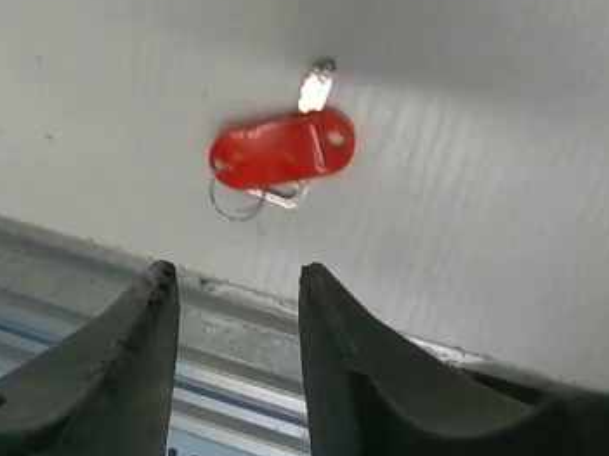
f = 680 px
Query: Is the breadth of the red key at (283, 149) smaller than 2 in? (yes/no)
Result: yes
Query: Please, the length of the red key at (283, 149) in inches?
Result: around 1.9 in
